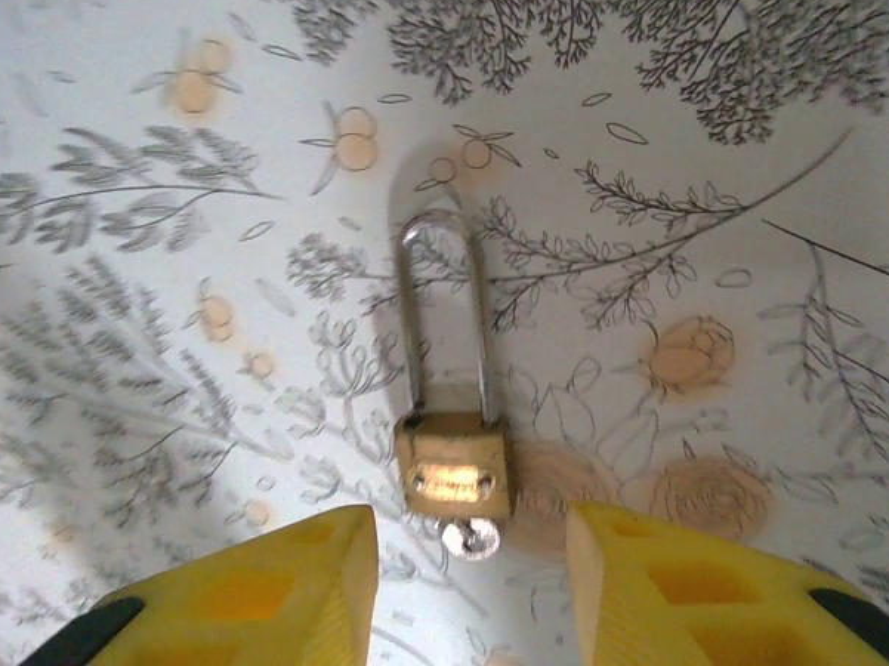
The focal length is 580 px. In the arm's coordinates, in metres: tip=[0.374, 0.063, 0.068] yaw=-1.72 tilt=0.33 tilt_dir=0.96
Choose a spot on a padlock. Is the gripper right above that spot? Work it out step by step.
Padlock: pixel (454, 468)
Where the gripper would land: (534, 386)
Error right in the image: about -0.018 m
Error up in the image: about -0.020 m
Image right, in the arm's axes = (cos(yaw), sin(yaw)) = (cos(-1.72), sin(-1.72)) = (-0.149, -0.989)
Image up, in the arm's axes = (-sin(yaw), cos(yaw)) = (0.989, -0.149)
Move = error right * image right + error up * image up = -0.018 * (-0.149, -0.989) + (-0.020) * (0.989, -0.149) = (-0.017, 0.021) m
Target = tip + move = (0.374, 0.063) + (-0.017, 0.021) = (0.357, 0.084) m
Distance to move = sqrt((-0.017)^2 + 0.021^2) = 0.027 m
Lined up (within 0.02 m)? 0.027 >= 0.02, so no
